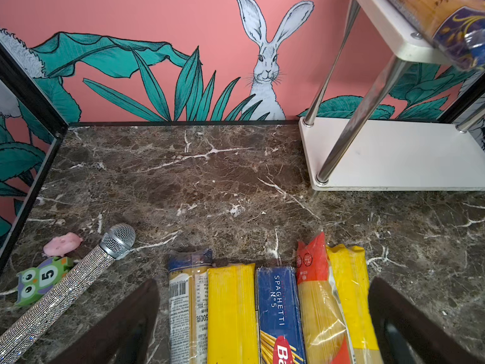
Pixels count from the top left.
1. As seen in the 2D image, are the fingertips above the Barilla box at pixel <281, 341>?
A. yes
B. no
A.
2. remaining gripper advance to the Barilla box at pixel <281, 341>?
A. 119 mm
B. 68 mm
A.
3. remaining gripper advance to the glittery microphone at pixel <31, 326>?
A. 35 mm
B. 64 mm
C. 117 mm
C.
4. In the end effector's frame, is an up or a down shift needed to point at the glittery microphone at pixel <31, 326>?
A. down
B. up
A.
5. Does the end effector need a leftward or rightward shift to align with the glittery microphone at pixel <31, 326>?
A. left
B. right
A.
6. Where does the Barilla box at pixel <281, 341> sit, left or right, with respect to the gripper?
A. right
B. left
A.
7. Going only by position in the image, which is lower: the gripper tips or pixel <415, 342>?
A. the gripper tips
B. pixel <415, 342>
B.
